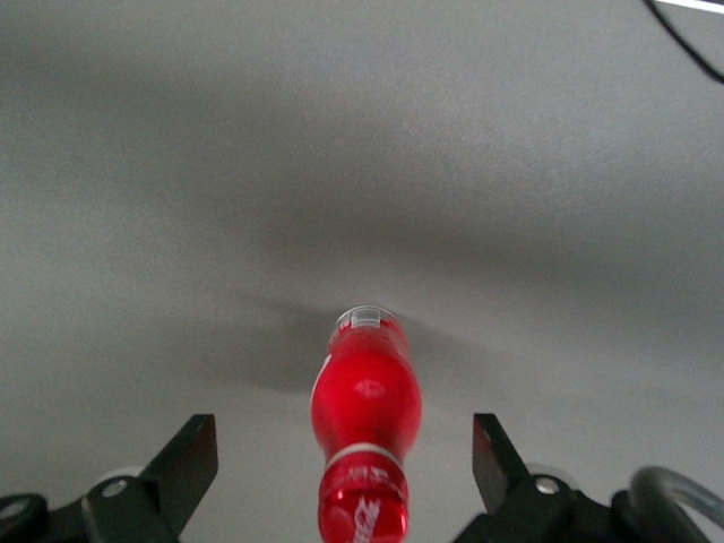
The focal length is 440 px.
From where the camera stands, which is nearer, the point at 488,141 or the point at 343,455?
the point at 343,455

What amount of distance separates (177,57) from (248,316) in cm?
17.2

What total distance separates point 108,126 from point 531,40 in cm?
27.5

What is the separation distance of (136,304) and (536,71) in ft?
0.99

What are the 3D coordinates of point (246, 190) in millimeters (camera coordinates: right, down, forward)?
(-79, -53, 284)

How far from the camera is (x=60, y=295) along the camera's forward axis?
29.1cm

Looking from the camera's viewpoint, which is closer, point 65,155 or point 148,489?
point 148,489

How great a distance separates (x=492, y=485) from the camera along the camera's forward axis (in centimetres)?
11.0

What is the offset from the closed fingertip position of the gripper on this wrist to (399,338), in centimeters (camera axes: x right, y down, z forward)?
(3.0, -1.1, 12.0)

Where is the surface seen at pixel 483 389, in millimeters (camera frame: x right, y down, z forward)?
(80, 81, 300)

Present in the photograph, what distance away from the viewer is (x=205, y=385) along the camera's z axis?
299mm

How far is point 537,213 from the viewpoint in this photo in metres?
0.29

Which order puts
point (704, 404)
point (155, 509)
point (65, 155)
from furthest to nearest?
point (704, 404), point (65, 155), point (155, 509)

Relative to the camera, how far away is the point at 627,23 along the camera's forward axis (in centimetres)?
27.1

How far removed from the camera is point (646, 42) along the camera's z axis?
0.895 ft

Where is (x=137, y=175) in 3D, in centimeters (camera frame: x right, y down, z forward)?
(-15.0, -6.3, 28.2)

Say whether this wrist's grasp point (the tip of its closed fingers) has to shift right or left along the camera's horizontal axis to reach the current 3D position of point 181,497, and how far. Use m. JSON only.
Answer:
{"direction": "left", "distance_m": 0.041}

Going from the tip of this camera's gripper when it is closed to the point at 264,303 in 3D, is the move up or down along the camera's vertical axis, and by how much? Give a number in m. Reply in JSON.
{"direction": "up", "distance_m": 0.032}

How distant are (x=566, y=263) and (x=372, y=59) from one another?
18.3 centimetres

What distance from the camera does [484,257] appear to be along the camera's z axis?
0.29 meters

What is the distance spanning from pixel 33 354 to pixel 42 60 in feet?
0.63

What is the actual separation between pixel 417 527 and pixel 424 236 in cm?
20.9

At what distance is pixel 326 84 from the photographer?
27.6 cm

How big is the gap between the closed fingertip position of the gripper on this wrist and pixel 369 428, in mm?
11

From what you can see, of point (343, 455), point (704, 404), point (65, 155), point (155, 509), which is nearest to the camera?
point (155, 509)

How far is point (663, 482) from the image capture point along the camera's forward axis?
1.015 ft

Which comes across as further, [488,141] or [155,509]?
[488,141]
